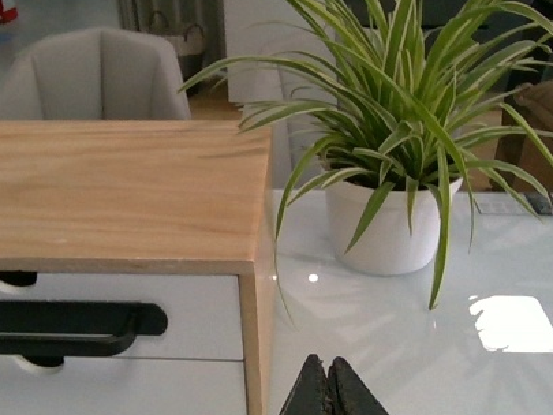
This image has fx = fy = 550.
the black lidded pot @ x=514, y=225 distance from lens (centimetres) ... can't see any black lidded pot
